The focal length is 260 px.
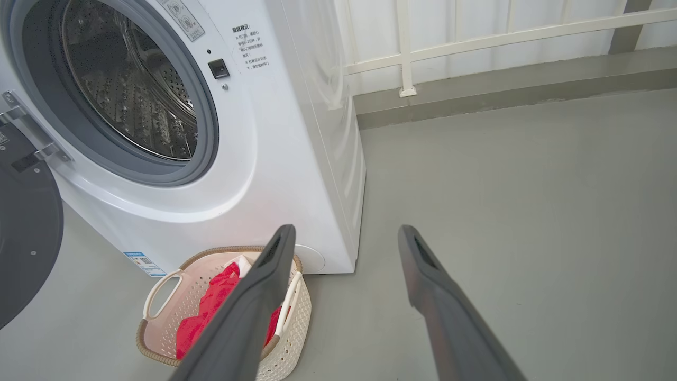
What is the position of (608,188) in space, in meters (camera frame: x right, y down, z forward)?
(0.683, -0.065, 0.631)

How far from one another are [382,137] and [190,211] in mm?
824

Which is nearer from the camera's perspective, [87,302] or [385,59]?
[87,302]

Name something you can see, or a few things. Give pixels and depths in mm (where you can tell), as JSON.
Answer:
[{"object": "basket", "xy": [159, 297]}, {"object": "white railing", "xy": [478, 44], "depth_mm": 1085}]

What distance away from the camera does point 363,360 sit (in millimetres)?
478

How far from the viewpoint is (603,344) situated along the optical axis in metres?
0.404

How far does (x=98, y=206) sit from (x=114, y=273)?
0.431m

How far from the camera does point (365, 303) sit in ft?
1.850

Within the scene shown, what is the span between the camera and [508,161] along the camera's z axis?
80.1cm

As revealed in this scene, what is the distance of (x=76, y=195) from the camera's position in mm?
539

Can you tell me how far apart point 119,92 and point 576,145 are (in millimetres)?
1306

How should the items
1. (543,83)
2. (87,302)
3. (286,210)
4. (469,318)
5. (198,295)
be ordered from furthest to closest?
1. (543,83)
2. (87,302)
3. (198,295)
4. (286,210)
5. (469,318)

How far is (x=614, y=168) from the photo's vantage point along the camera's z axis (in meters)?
0.674

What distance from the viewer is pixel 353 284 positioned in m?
0.606

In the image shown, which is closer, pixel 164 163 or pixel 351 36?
pixel 164 163

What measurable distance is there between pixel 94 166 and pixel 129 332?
431mm

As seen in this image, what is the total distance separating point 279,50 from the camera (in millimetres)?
306

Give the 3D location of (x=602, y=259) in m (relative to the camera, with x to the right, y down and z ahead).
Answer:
(0.536, 0.090, 0.507)
